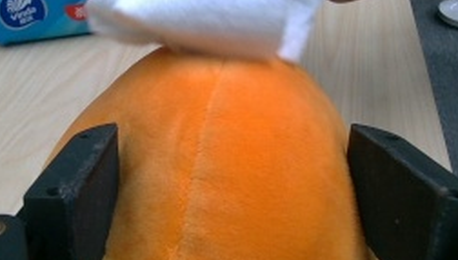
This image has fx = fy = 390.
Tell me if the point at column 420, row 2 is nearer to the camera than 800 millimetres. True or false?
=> False
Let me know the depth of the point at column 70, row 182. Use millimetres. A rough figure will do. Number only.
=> 66
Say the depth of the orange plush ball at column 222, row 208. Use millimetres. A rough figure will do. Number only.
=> 76
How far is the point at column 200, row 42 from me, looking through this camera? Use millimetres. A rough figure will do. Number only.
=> 94
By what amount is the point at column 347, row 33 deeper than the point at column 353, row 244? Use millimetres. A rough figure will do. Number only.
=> 230
